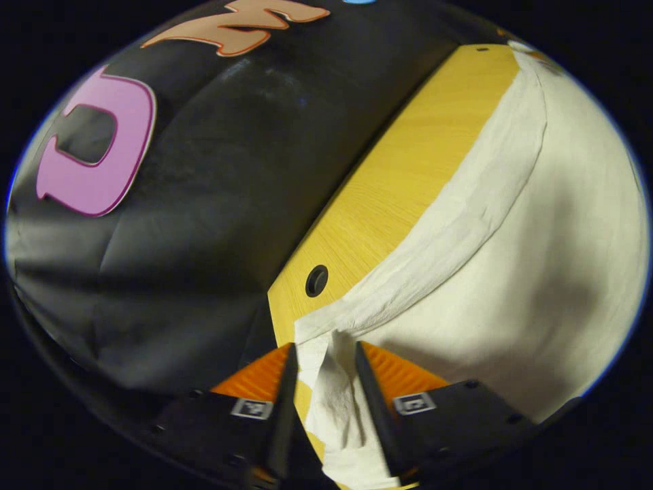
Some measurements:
the yellow wooden table at [407, 177] depth estimate: 26.0 centimetres
depth reading for the point at [336, 175]: 36.6 centimetres
camera range to the point at [288, 376]: 10.0 centimetres
the point at [328, 116] z distance from camera: 30.5 centimetres
camera-to-point at [235, 181] distance: 29.8 centimetres
camera-to-point at [187, 191] distance: 26.9 centimetres
